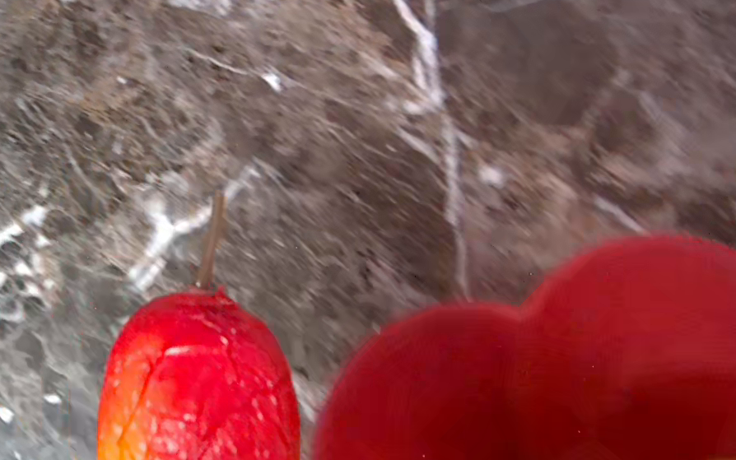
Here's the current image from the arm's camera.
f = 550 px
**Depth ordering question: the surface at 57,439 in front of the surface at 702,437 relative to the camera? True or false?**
true

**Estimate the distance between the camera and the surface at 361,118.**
0.26 m

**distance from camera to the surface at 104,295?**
0.21 m

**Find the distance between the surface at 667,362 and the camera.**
0.23 m

